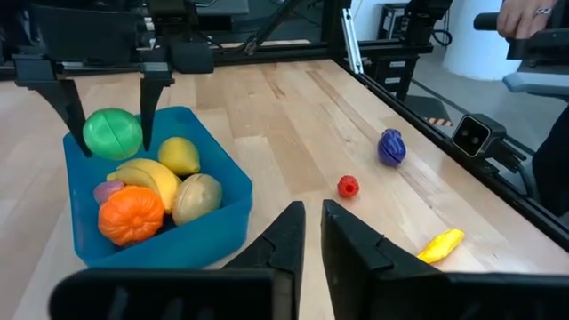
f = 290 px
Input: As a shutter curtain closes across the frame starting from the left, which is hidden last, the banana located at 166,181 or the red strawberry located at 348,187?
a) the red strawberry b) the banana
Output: a) the red strawberry
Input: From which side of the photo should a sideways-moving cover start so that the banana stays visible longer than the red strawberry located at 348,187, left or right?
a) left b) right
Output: b) right
